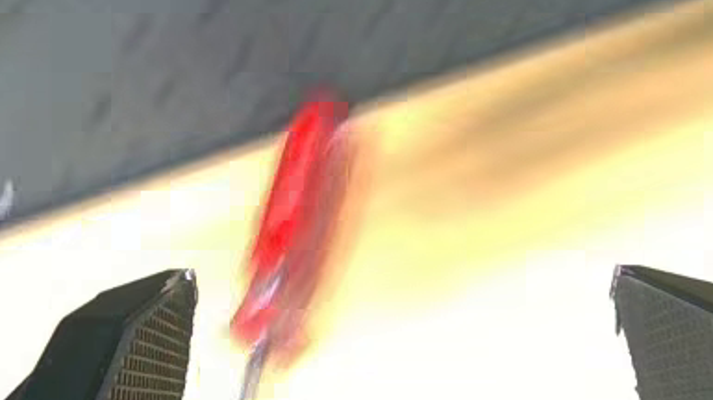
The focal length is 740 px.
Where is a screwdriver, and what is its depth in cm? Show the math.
Location: (304, 200)
Edge pixels: (250, 277), (311, 294)
Apparent size = √((311 - 250)² + (294 - 277)²) = 63 px
Real size ≈ 2.0 cm
Distance from the camera = focal length × real size / apparent size = 740 × 2.0 / 63 = 23.5 cm
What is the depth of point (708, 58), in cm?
24.5
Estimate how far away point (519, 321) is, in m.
0.213
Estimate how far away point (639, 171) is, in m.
0.230
